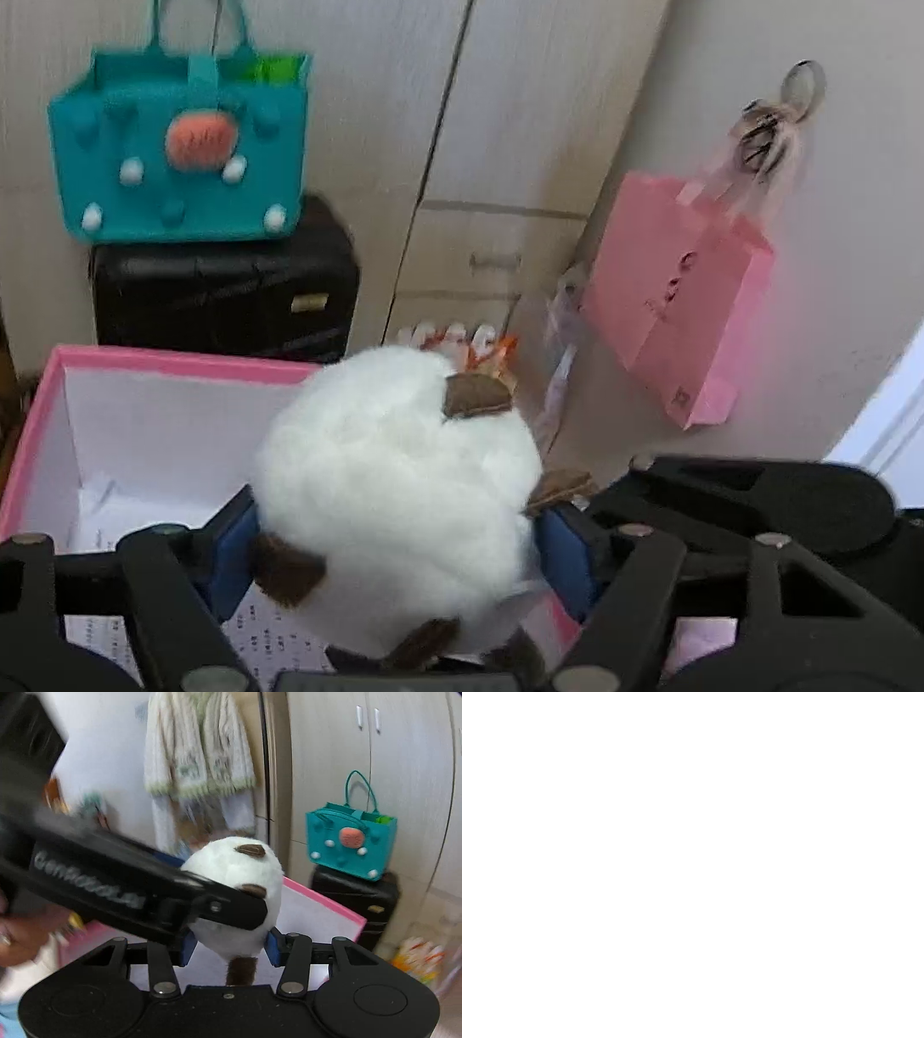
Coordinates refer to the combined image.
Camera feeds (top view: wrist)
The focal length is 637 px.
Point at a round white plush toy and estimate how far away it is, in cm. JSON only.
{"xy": [390, 491], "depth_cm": 12.3}
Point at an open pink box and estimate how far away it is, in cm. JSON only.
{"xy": [152, 405], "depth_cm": 27.9}
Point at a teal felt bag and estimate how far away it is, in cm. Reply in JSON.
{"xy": [187, 161], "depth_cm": 65.8}
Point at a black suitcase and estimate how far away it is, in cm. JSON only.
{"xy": [229, 296], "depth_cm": 77.8}
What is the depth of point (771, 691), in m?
0.05
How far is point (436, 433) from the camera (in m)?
0.13
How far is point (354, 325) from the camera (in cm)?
118.2
